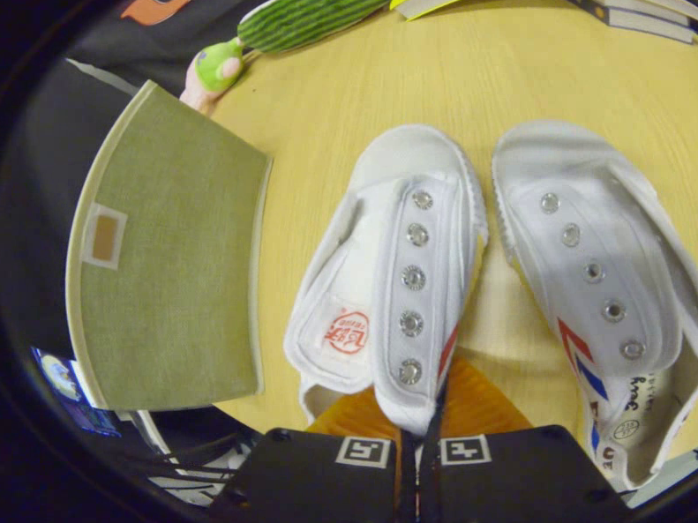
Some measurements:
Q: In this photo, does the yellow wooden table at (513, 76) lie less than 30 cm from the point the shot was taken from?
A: Yes
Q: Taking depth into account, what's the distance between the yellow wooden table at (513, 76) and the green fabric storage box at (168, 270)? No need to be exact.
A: Roughly 33 cm in a straight line.
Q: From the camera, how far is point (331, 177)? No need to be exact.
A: Maybe 25 cm.
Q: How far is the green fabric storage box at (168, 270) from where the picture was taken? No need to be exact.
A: Estimated at 19 cm.
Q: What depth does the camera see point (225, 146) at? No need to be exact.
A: Somewhere near 24 cm.
